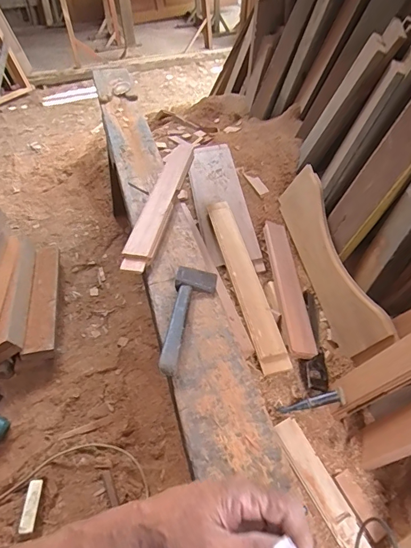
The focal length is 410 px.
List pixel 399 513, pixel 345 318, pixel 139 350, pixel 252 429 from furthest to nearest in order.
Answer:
pixel 139 350, pixel 345 318, pixel 399 513, pixel 252 429

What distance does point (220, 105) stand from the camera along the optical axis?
2272mm

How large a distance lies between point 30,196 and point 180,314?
196.4 cm

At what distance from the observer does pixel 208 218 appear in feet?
5.184

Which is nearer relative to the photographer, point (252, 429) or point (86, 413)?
point (252, 429)

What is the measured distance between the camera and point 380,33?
130.3 cm

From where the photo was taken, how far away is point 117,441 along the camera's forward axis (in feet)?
4.810

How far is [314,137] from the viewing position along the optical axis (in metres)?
1.544

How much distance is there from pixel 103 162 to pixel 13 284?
3.668 feet

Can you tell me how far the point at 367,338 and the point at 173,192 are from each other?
77.2cm

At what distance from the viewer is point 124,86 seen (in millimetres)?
2053

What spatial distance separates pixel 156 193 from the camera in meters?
1.404

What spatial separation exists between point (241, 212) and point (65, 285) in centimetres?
98.6

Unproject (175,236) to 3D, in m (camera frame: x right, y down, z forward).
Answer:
(-0.092, -0.117, 1.263)

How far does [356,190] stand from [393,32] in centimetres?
48.4

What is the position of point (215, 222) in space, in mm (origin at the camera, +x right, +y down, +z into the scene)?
(39, -195, 1530)

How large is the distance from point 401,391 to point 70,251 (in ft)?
5.712

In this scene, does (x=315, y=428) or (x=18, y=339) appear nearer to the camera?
(x=315, y=428)

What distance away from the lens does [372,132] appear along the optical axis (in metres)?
1.240

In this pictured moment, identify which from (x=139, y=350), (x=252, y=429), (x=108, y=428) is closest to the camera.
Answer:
(x=252, y=429)

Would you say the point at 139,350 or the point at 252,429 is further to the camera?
the point at 139,350

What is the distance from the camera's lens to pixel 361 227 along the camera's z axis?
1300 millimetres

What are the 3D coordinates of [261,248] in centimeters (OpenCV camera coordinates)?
(21.1, -9.7, 152.7)
